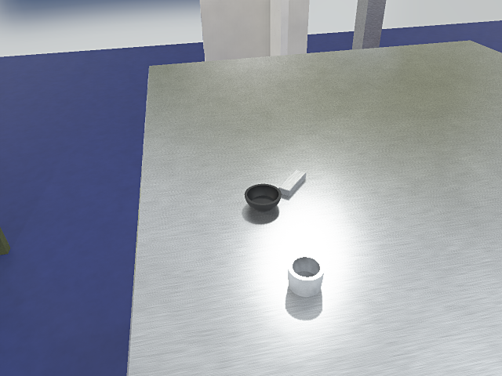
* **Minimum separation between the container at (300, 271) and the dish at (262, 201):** 10.7cm
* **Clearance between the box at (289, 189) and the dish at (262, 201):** 1.2cm
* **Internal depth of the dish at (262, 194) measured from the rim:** 1.4cm
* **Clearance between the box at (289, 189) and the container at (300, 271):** 14.5cm
